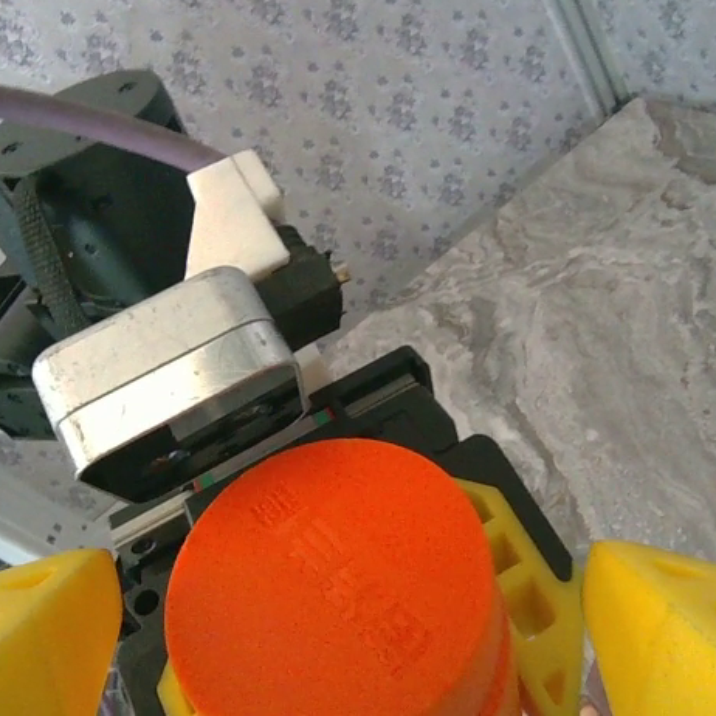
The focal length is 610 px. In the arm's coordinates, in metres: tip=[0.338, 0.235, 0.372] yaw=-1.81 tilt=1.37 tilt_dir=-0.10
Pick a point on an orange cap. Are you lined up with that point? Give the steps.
Orange cap: at (333, 591)
Where the gripper would land if lowered vertically: (351, 573)
Gap right in the picture ≈ 0.002 m
Gap up in the picture ≈ -0.007 m
Picture right, in the arm's axes = (cos(yaw), sin(yaw)) = (cos(-1.81), sin(-1.81)) = (-0.237, -0.972)
Picture up, in the arm's axes = (-sin(yaw), cos(yaw)) = (0.972, -0.237)
Move = gap right · picture right + gap up · picture up = 0.002 · (-0.237, -0.972) + (-0.007) · (0.972, -0.237) = (-0.007, 0.000) m
Target = tip + move = (0.338, 0.235) + (-0.007, 0.000) = (0.331, 0.235) m
Length of the move = √((-0.007)² + 0.000²) = 0.007 m
Lined up (within 0.02 m)? 0.007 < 0.02, so yes
